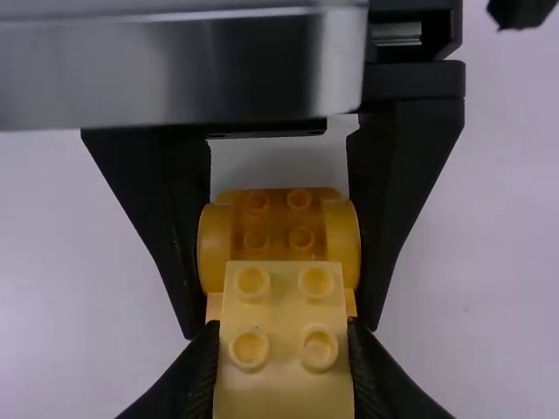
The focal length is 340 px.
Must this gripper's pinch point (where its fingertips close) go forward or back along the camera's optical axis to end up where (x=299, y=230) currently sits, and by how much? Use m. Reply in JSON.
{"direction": "forward", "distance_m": 0.026}

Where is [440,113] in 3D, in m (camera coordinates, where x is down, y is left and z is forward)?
(-0.025, -0.040, 0.086)

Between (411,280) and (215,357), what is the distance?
0.303 ft

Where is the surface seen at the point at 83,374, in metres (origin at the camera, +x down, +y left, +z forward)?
(0.060, 0.074, 0.126)

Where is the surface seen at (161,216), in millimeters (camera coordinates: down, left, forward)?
(1, 35, 100)

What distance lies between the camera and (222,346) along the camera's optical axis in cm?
8.5

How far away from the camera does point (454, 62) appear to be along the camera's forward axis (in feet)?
0.274

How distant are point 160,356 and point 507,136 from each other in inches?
7.63

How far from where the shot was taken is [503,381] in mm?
120

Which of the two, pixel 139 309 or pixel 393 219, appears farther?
pixel 139 309

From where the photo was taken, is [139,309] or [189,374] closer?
[189,374]

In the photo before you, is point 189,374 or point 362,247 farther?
point 362,247

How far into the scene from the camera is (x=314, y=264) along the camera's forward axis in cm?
9.6

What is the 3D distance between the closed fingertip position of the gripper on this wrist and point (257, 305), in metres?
0.013

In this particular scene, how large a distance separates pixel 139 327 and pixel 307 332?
3.18 inches

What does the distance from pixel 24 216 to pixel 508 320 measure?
0.216 m

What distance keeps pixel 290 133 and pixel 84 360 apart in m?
0.118

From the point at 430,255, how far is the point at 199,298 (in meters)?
0.096

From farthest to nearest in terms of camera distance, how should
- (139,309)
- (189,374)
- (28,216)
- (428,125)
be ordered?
1. (28,216)
2. (139,309)
3. (428,125)
4. (189,374)

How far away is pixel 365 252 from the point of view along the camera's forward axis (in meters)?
0.113

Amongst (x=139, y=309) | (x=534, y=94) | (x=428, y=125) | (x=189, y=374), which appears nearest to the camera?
(x=189, y=374)

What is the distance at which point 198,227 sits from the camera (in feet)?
0.394

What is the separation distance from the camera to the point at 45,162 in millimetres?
177

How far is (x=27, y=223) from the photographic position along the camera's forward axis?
159 mm

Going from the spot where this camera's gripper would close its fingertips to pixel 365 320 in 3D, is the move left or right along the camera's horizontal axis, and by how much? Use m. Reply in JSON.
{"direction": "right", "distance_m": 0.030}

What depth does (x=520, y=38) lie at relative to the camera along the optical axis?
0.704 feet

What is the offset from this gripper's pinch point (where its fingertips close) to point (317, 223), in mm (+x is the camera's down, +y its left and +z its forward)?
(-31, -12, 27)
